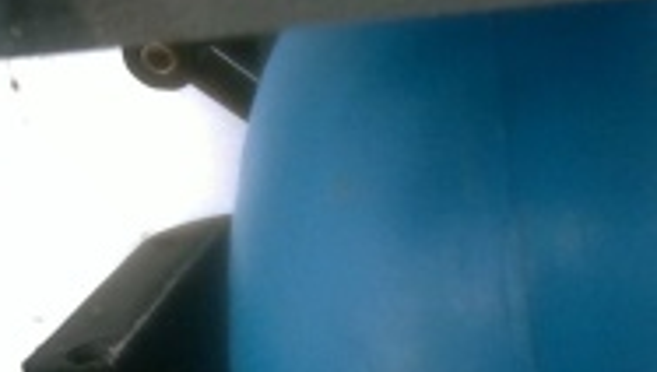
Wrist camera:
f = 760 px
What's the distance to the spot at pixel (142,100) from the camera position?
27.5 cm.
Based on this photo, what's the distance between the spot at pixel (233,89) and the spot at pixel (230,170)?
18.0 cm.
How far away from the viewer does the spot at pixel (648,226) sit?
6.1 cm.
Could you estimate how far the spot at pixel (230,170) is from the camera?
27.5 cm.
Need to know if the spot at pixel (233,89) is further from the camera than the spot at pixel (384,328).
Yes.
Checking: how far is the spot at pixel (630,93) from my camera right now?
6.5 cm.
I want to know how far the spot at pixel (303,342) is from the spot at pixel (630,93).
3.6 cm.
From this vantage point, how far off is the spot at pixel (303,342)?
6.8 cm.
